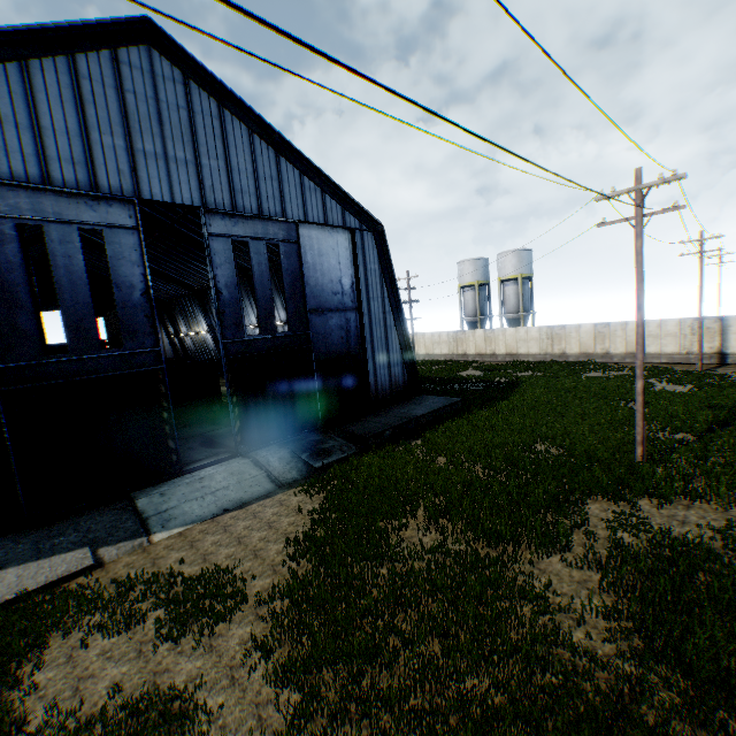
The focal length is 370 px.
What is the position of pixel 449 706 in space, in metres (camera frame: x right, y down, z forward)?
(1.20, 5.03, 5.46)

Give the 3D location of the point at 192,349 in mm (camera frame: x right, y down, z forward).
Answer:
(-25183, -2725, 52844)

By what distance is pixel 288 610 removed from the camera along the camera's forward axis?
7762 millimetres

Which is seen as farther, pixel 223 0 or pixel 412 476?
pixel 412 476

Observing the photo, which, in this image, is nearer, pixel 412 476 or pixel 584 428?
pixel 412 476

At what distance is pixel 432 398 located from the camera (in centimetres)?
2372

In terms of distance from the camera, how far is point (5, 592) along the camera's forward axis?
9.12 metres

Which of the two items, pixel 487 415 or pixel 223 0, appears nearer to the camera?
pixel 223 0

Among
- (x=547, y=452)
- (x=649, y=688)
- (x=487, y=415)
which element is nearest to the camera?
(x=649, y=688)

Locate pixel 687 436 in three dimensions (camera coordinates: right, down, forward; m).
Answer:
(13.27, 2.85, 15.30)

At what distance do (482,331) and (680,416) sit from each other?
26521 mm

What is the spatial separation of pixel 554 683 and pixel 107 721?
6.97m

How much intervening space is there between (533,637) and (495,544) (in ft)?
8.48

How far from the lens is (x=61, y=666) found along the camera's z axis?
7.12 metres

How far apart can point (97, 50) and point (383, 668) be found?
1966 centimetres

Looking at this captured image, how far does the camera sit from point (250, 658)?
6895 millimetres

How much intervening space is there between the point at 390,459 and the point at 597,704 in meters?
9.95

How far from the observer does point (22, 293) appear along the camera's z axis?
11.4 m

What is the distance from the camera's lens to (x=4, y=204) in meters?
11.0

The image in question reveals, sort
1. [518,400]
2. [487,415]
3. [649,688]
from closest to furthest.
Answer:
[649,688], [487,415], [518,400]

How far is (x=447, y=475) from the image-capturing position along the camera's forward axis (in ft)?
43.5

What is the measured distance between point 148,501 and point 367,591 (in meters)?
8.75

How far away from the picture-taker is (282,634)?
24.2 feet
